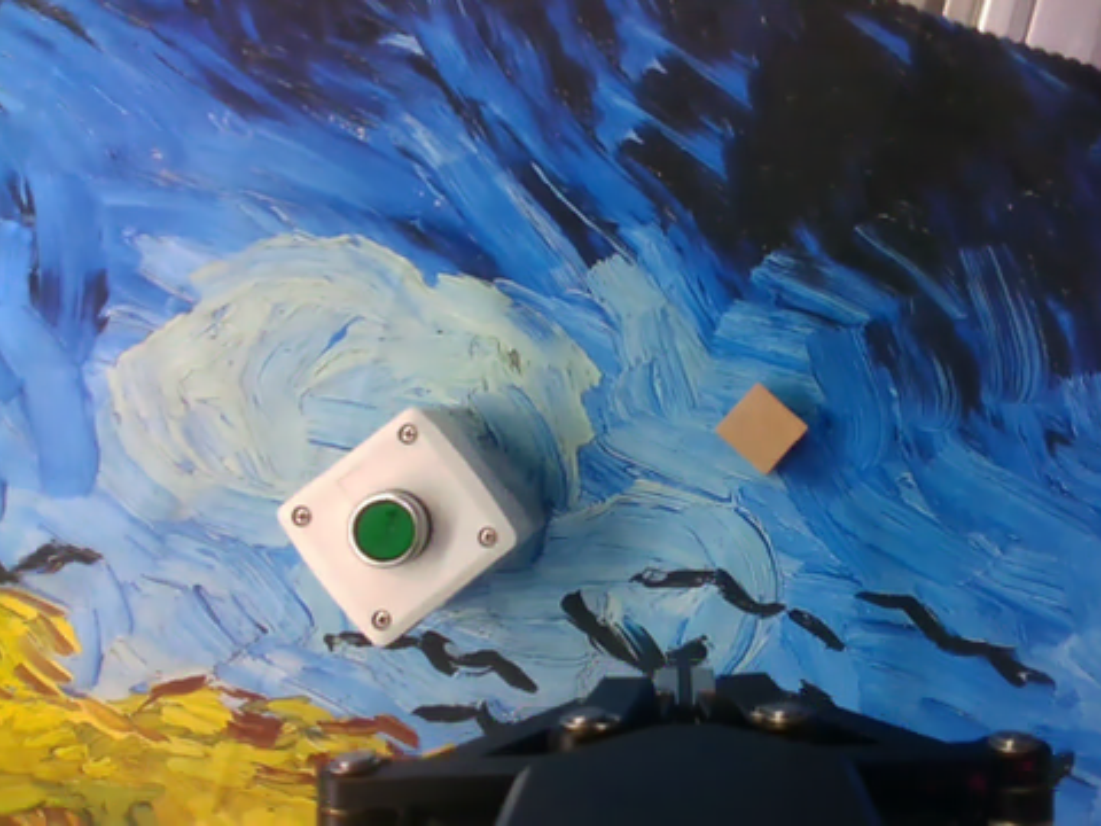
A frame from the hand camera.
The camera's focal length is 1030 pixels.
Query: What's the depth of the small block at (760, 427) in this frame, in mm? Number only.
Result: 452
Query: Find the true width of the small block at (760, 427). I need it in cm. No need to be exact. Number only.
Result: 3
